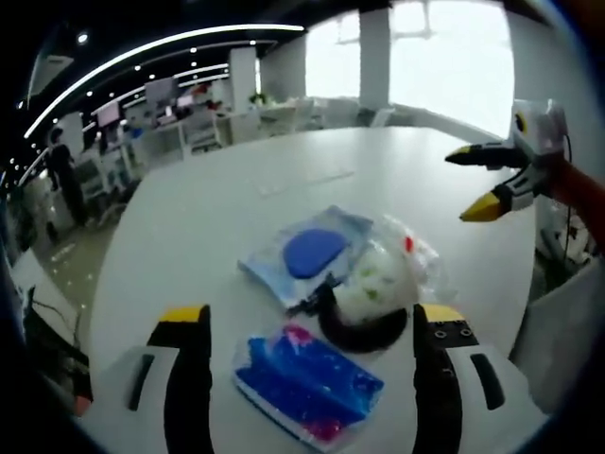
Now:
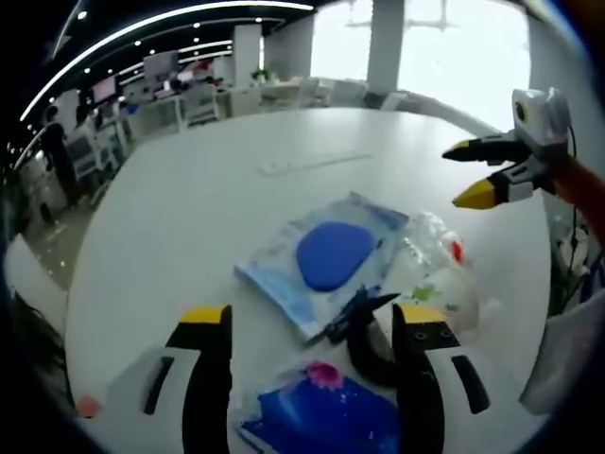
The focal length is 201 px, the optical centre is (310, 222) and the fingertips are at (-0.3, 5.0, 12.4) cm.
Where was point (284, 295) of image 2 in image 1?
[274, 281]
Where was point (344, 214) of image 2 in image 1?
[322, 223]
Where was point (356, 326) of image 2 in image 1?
[326, 304]
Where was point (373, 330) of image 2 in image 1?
[337, 304]
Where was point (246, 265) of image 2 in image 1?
[246, 261]
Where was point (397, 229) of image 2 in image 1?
[364, 232]
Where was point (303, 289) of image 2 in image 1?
[288, 277]
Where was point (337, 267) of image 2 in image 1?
[314, 261]
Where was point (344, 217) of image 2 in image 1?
[322, 225]
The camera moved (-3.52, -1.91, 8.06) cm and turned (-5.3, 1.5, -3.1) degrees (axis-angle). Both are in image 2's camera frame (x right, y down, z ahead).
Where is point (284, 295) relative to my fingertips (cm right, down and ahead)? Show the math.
Same point in image 1: (274, 281)
Lens distortion: small
With the camera's turn undone = (274, 281) rotated by (5.3, -1.5, 3.1) degrees = (267, 259)
Shift in y = 259 - 295 = -36 px
Pixels from centre = 259 - 222 = 37 px
Depth = (focal length × move down - pixels from centre × move ahead) / shift = (201 × (-1.91) - 37 × 8.06) / (-36) = (-383.91 - 298.22) / (-36) = -682.13 / (-36) = 18.9 cm
Right of the camera ≈ -2.6 cm
Down from the camera ≈ 7.3 cm
Offset = (right, down, depth) - fingertips = (-2.6, 7.3, 18.9) - (-0.3, 5.0, 12.4) = (-2.3, 2.3, 6.5) cm
Is that point where the fingertips would close? no
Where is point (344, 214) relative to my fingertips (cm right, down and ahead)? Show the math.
Same point in image 1: (322, 223)
Lens distortion: small
With the camera's turn undone = (322, 223) rotated by (5.3, -1.5, 3.1) degrees = (317, 205)
Shift in x = 317 - 344 = -27 px
Pixels from centre = 317 - 310 = 7 px
Depth = (focal length × move right - pixels from centre × move ahead) / shift = (201 × (-3.52) - 7 × 8.06) / (-27) = (-707.52 - 56.42) / (-27) = -763.94 / (-27) = 28.3 cm
Right of the camera = (x - centre x) × depth / focal length = (344 - 310) × 28.3 / 201 = 4.8 cm
Down from the camera = (y - centre y) × depth / focal length = (214 - 222) × 28.3 / 201 = -1.1 cm
Offset = (right, down, depth) - fingertips = (4.8, -1.1, 28.3) - (-0.3, 5.0, 12.4) = (5.1, -6.1, 15.9) cm
Is that point where the fingertips would close? no
